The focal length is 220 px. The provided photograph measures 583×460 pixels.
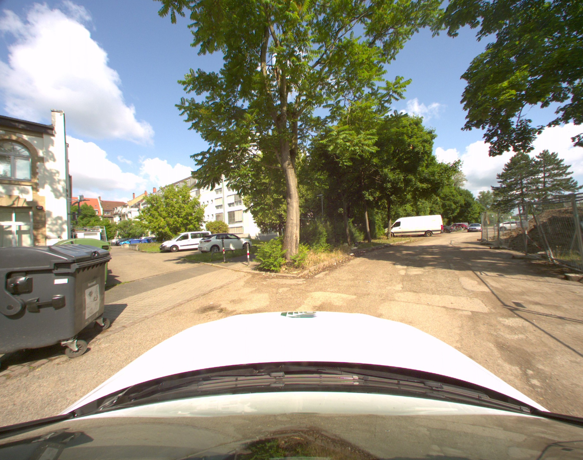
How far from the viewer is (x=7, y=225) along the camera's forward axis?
37.9ft

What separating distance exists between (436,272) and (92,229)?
256 ft

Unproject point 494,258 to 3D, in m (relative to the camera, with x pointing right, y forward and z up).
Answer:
(7.82, 8.57, -1.15)

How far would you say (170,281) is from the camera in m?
6.92

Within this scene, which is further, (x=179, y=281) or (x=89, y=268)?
(x=179, y=281)

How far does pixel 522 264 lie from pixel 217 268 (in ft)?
35.9

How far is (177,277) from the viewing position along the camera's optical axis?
24.4ft

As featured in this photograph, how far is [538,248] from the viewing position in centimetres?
727

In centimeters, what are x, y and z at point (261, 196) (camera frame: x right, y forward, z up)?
(-145, 942, 139)

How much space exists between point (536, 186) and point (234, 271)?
246 feet

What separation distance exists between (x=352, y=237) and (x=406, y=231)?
1488cm

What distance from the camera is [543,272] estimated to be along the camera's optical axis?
19.7ft

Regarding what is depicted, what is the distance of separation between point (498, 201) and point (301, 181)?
6899cm

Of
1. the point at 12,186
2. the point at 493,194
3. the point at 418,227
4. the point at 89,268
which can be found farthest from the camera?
the point at 493,194

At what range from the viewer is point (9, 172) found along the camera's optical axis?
11.9m

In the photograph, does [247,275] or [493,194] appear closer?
[247,275]

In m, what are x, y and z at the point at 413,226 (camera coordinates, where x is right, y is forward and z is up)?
(15.01, 27.77, 0.25)

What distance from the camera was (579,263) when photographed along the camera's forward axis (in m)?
6.03

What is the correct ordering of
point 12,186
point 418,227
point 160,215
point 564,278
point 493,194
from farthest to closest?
point 493,194
point 160,215
point 418,227
point 12,186
point 564,278

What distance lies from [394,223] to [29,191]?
32.5 metres

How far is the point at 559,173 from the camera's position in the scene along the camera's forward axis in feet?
146

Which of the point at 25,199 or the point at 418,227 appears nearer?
the point at 25,199

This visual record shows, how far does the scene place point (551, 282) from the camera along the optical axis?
506cm
